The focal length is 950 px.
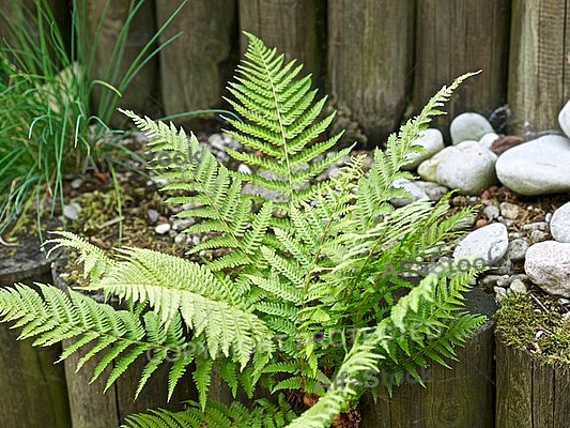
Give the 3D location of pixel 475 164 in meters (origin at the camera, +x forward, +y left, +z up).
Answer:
(2.93, -0.59, 0.15)

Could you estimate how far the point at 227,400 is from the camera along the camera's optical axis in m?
2.66

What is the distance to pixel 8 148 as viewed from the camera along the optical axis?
10.2 feet

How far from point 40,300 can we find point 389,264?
85 centimetres

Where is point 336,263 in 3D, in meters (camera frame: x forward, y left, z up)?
(2.26, -0.12, -0.12)

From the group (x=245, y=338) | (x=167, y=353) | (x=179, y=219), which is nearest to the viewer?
(x=245, y=338)

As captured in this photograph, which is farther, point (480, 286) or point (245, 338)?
point (480, 286)

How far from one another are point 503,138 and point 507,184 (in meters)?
0.25

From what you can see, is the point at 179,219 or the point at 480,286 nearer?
the point at 480,286

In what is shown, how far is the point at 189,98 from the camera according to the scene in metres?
3.47

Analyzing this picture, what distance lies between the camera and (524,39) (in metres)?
3.02

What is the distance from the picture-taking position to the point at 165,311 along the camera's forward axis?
1.92 m

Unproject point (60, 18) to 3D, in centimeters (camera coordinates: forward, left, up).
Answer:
(353, 84, 73)

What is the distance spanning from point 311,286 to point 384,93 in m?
1.16

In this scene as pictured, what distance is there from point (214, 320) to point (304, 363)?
1.09 feet

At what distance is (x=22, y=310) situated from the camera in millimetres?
2247

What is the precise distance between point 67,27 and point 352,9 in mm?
1143

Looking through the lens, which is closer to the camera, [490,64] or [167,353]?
[167,353]

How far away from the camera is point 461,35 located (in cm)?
308

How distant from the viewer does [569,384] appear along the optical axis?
2.31 metres

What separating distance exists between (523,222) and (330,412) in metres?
1.14

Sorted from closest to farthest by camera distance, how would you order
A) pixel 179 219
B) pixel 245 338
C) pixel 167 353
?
1. pixel 245 338
2. pixel 167 353
3. pixel 179 219

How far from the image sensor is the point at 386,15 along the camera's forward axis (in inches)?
122
